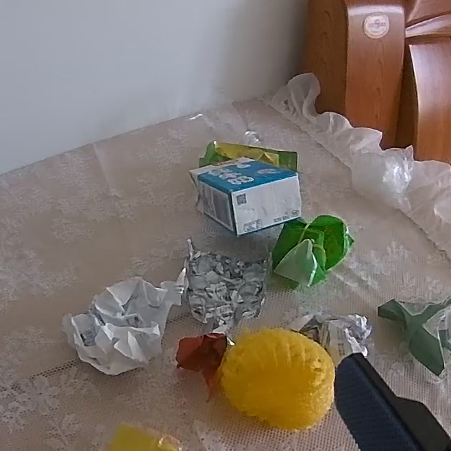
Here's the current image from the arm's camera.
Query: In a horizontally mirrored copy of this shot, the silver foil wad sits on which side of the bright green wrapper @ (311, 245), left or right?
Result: right
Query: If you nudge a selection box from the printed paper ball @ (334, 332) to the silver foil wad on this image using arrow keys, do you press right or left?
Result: left
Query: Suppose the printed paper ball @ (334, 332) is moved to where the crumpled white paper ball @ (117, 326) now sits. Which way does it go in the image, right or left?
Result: left
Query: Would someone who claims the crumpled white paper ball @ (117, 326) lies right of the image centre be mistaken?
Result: yes
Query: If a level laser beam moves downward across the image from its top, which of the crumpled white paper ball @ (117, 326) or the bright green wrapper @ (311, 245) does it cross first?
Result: the bright green wrapper
